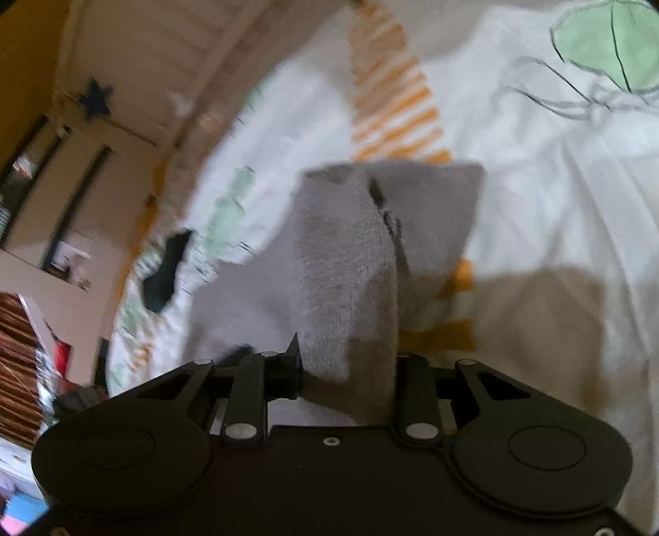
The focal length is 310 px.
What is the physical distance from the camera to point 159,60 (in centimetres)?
90.1

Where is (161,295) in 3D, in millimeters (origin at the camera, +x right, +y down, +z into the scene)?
(-437, 53, 690)

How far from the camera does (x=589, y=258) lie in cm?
9.0

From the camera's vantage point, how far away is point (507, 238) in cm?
12.9

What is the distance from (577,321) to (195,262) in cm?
65.6

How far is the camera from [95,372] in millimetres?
925

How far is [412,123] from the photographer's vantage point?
222 mm

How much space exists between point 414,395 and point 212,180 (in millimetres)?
803

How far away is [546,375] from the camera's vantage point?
92mm

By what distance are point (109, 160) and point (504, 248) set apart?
165.4cm

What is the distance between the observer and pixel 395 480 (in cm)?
4.4

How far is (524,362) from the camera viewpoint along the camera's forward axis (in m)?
0.10

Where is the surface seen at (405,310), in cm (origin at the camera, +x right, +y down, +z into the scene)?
(3.4, 1.7, 14.1)

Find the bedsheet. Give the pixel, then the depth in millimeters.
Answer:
(556,186), 110 millimeters

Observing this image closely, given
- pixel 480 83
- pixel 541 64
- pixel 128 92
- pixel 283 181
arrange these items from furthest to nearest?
pixel 128 92, pixel 283 181, pixel 480 83, pixel 541 64

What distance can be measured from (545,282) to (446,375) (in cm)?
6.2

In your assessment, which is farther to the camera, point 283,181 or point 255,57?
point 255,57

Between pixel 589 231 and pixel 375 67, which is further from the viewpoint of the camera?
pixel 375 67
